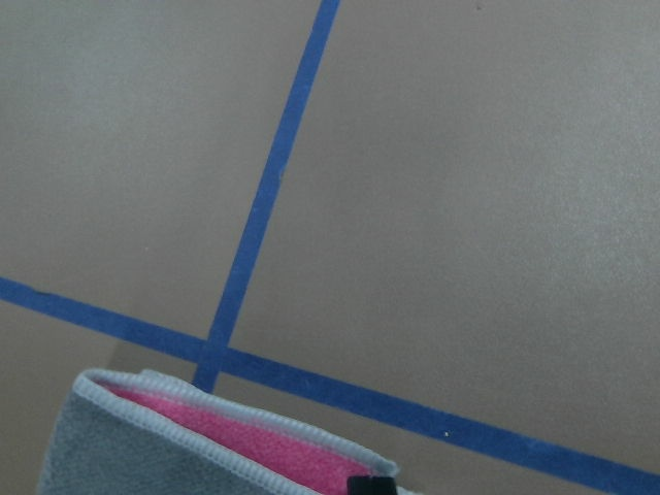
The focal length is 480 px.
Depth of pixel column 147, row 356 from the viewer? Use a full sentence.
Pixel column 147, row 356 has a depth from the camera of 20.3 centimetres.
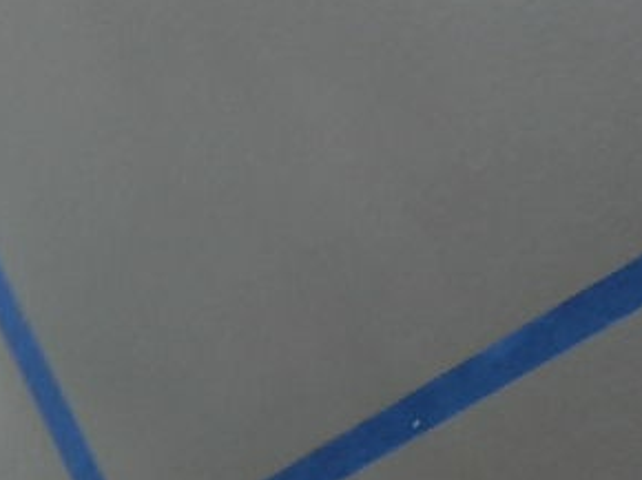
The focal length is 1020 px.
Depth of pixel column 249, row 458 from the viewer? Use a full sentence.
Pixel column 249, row 458 has a depth from the camera of 27.7 centimetres.
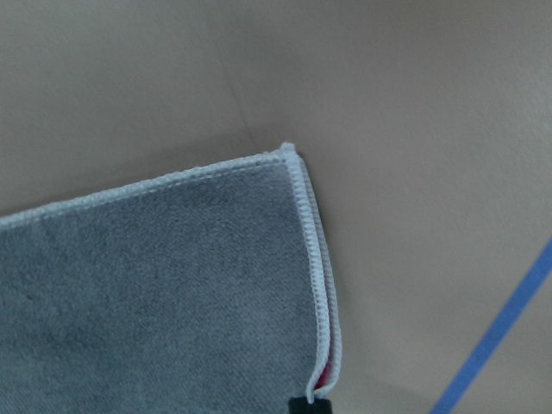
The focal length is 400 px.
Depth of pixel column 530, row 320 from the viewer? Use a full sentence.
Pixel column 530, row 320 has a depth from the camera of 20.1 centimetres.
